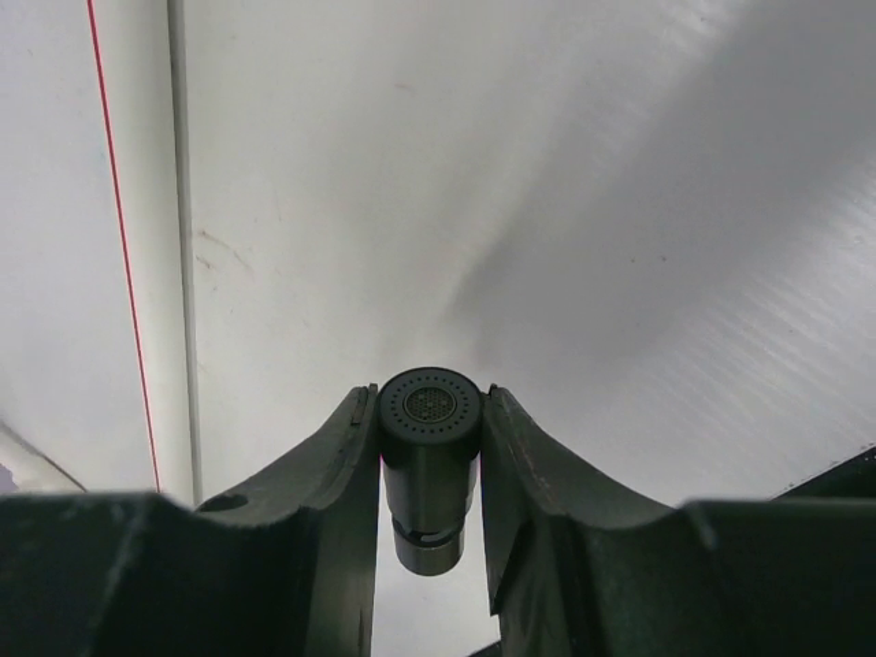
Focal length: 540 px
From the tips of the fingers, how far is it to the stubby cylinder at pixel (430, 404)?
Answer:
21 millimeters
